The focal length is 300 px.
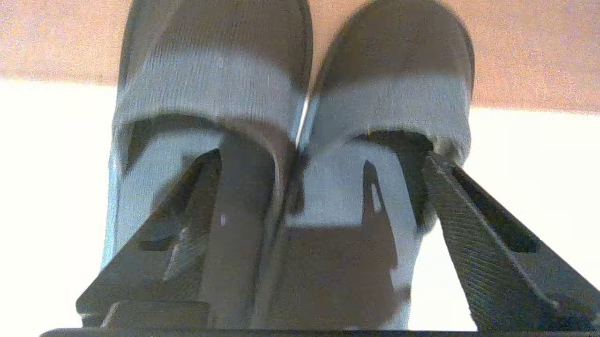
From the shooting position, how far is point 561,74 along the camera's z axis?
0.822 ft

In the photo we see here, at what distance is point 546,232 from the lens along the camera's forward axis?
8.60 inches

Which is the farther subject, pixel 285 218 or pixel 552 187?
pixel 552 187

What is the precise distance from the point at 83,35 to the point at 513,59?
0.299 m

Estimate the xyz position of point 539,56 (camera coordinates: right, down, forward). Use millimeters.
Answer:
(198, -95, 247)

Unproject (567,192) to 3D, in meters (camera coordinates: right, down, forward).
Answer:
(0.204, 0.017, 0.229)

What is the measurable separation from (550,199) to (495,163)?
0.054 metres

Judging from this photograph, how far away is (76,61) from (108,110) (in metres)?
0.030

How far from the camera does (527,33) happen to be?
0.811 feet

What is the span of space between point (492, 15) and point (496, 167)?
0.412 feet

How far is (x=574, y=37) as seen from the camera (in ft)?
0.853

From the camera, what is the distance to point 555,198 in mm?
225

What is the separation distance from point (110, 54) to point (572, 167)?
332 mm

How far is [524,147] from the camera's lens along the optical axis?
226mm

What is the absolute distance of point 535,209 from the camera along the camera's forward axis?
21.8 centimetres

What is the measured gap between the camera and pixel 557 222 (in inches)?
8.74

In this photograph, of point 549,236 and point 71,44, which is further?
point 549,236

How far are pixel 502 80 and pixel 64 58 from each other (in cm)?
29.2

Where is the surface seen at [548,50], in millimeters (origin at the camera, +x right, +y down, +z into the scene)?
(208, -101, 251)

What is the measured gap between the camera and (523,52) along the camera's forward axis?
0.244 metres

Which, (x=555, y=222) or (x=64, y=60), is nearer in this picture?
(x=64, y=60)
